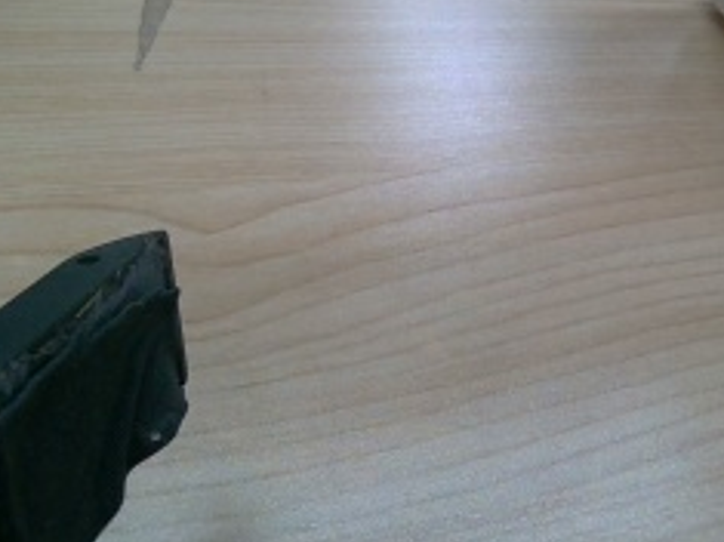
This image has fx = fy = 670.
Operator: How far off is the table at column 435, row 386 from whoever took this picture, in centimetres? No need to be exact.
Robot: 13
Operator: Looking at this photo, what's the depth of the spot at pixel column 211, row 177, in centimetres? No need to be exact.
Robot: 16
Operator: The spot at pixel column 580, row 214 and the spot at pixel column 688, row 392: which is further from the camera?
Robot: spot at pixel column 580, row 214
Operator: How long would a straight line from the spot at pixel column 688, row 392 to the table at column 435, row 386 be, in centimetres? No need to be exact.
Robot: 5
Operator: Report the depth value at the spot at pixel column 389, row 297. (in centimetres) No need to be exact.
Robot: 14
